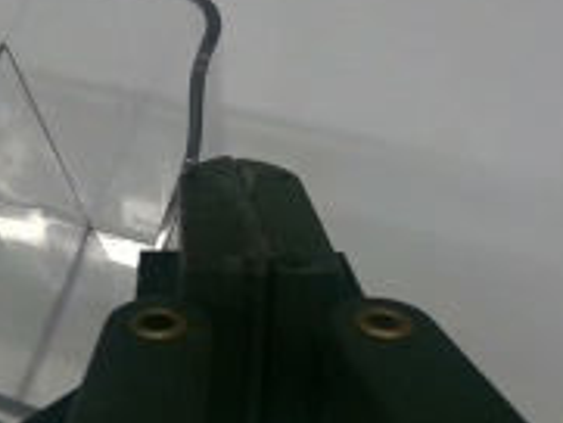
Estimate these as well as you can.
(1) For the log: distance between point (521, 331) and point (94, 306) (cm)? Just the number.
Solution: 10.9
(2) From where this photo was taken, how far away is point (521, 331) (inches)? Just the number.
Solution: 7.2
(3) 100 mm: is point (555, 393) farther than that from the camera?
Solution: Yes
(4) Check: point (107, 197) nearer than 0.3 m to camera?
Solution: Yes
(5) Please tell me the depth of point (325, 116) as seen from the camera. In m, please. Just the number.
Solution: 0.209
